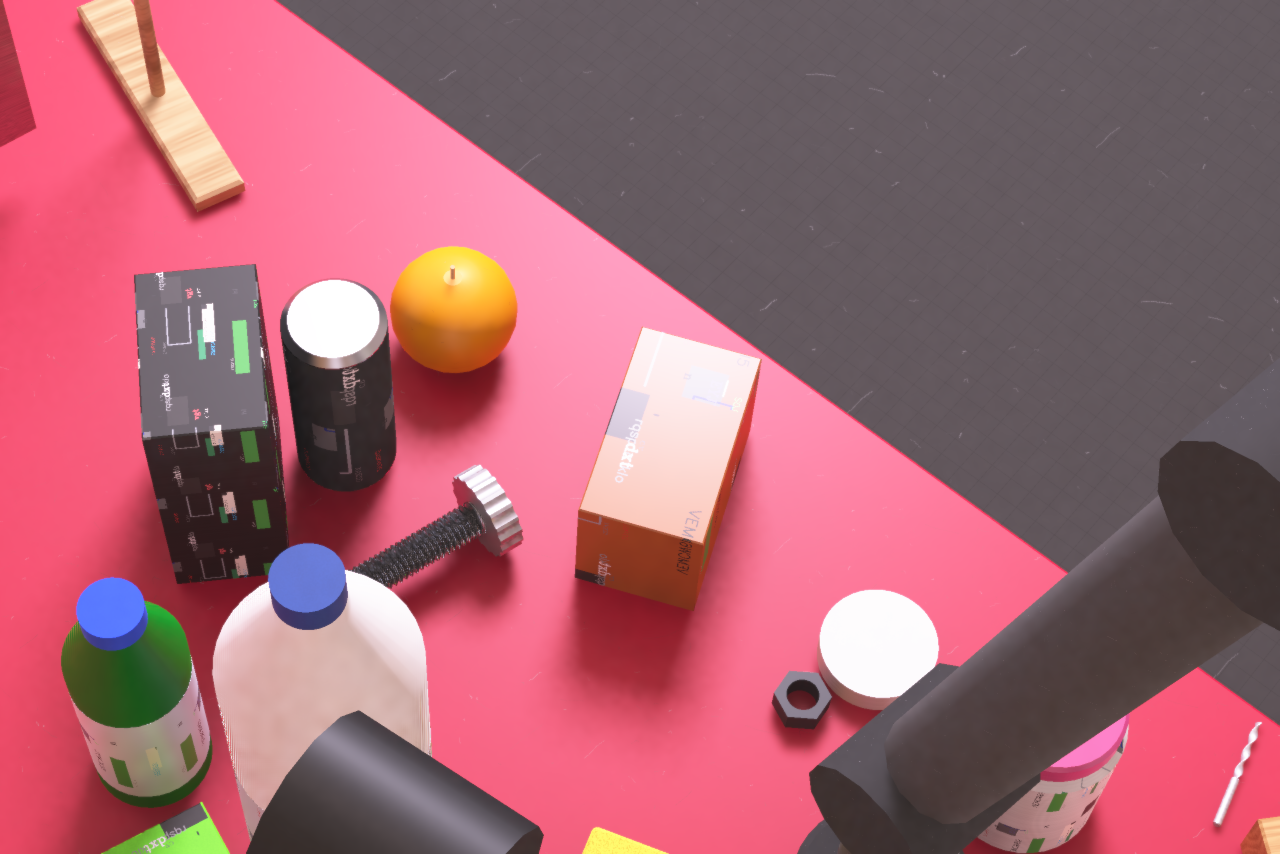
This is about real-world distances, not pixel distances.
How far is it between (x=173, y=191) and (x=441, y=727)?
1.199 feet

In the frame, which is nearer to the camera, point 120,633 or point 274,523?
point 120,633

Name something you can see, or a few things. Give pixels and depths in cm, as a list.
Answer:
- nut (806, 685): 132.0 cm
- bottle (313, 668): 102.1 cm

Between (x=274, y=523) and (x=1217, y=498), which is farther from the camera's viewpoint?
(x=274, y=523)

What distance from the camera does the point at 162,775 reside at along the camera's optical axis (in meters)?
1.247

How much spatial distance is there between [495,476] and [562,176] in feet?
2.889

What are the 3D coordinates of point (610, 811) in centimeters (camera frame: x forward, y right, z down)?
(128.9, -1.5, 19.2)

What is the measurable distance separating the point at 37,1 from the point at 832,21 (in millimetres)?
966

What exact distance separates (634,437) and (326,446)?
16.0 cm

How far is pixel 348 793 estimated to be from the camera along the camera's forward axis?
28.19 inches

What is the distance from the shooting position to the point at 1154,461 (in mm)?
2112

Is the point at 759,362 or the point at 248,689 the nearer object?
the point at 248,689

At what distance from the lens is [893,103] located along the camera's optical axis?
2284mm

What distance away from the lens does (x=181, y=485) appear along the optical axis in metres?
1.251

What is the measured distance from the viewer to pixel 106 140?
4.855 feet

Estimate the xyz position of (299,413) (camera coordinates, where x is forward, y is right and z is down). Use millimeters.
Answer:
(1314, -174, -7)

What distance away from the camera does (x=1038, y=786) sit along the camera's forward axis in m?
1.213

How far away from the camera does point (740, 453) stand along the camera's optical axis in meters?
1.373
